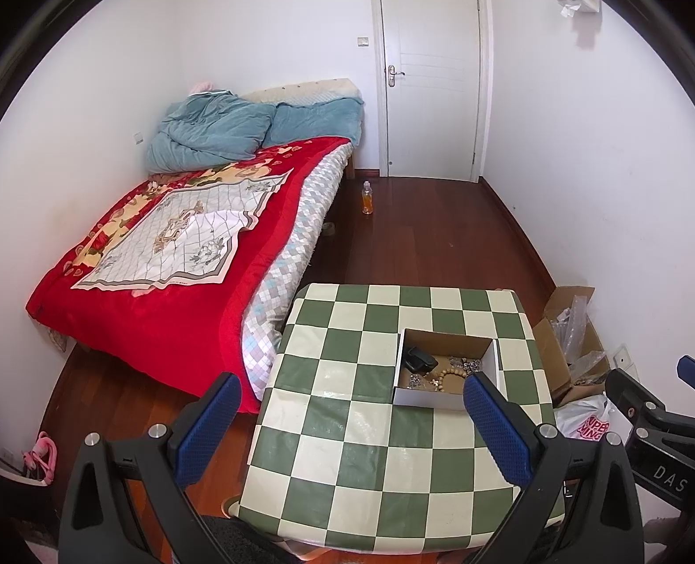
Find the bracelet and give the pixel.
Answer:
[448,376]

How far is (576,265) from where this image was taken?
934mm

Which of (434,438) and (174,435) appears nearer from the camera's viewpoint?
(174,435)

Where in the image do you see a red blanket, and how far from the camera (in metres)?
[169,326], 0.569 metres

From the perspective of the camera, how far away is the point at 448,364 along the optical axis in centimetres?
49.5

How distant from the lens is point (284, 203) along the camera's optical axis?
3.162ft

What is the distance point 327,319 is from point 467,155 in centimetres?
227.2

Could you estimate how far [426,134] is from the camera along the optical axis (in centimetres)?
205.5

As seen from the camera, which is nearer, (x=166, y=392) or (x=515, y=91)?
(x=166, y=392)

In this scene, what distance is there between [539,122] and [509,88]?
0.541m

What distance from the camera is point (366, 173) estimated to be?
94.35 inches

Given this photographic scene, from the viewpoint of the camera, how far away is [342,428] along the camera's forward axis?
421 millimetres

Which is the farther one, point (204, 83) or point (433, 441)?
point (204, 83)

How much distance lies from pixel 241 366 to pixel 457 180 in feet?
8.115

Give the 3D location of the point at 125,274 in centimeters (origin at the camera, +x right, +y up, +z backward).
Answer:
(-81.6, 4.1, -74.7)

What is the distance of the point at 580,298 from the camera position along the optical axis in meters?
0.790

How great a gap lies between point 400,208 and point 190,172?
157.5 cm

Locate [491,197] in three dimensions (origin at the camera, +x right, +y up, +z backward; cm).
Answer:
(122.5, 73.3, -199.8)

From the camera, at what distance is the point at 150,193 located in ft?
4.839
